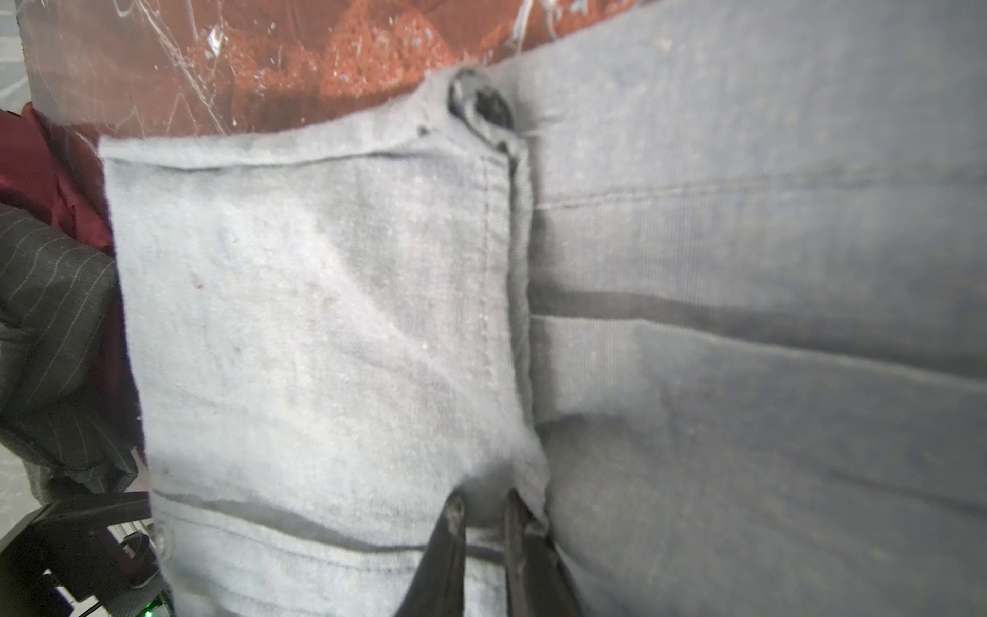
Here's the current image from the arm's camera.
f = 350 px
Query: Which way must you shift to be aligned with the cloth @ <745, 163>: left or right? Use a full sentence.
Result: With respect to the fingers, the cloth @ <745, 163> is located on the right.
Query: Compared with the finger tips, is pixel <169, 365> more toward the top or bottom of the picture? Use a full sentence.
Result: Pixel <169, 365> is nearer the top of the picture than the finger tips.
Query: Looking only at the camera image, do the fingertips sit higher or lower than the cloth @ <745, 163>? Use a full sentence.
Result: In the camera image, the fingertips appear lower than the cloth @ <745, 163>.
